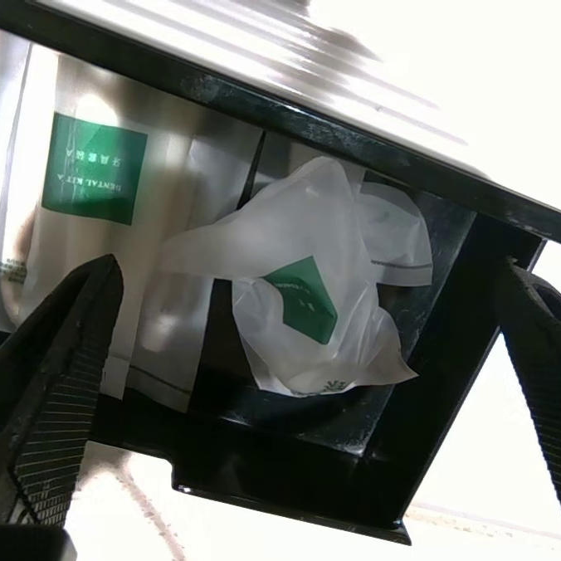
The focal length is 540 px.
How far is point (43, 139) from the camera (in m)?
0.160
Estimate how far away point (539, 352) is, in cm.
10.9
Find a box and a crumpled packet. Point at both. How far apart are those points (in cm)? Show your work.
Box: pixel (304, 490), depth: about 18.6 cm
Crumpled packet: pixel (314, 290), depth: about 16.7 cm
Gap in the image plane: about 6.9 cm
Depth gap = 18.6 - 16.7 = 1.9 cm
Distance = sqrt(gap in the image plane^2 + depth gap^2) = sqrt(6.9^2 + 1.9^2) = 7.2 cm
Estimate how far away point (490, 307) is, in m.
0.170
